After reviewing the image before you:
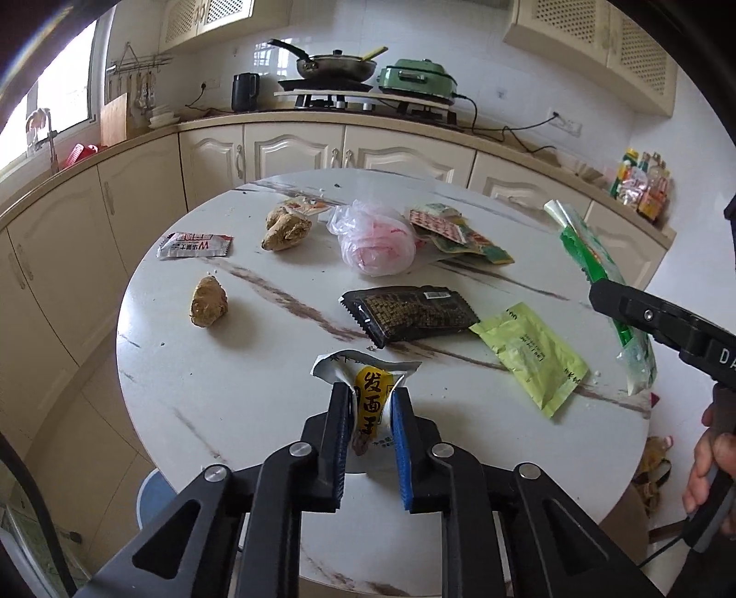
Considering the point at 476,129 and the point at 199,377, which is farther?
the point at 476,129

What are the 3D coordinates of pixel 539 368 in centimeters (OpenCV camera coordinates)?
(11.7, 2.9, 18.5)

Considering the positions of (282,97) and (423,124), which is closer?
(423,124)

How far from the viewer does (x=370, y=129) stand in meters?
0.844

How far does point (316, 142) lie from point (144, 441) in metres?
1.093

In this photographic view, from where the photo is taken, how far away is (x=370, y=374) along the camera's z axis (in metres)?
0.121

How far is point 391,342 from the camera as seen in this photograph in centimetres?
19.5

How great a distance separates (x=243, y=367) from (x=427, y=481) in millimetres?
137

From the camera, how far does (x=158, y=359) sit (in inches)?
6.34

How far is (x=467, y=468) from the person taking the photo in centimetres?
7.1

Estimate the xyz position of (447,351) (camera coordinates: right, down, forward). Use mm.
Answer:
(50, 16, 198)

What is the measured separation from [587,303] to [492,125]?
1.371 m

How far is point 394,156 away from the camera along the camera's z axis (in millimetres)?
890

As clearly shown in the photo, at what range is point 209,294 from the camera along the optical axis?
0.180 metres

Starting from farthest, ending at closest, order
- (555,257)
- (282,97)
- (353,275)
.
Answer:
(282,97) > (555,257) > (353,275)

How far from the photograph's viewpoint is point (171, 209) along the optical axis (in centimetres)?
115.5

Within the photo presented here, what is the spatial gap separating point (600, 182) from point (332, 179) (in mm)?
1339

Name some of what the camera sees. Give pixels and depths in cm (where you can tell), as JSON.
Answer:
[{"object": "lime green packet", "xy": [533, 356], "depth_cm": 19.3}, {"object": "pink plastic bag", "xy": [375, 243]}, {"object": "round white table", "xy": [275, 368], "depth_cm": 17.3}, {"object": "black packet", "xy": [409, 315], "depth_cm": 20.1}]
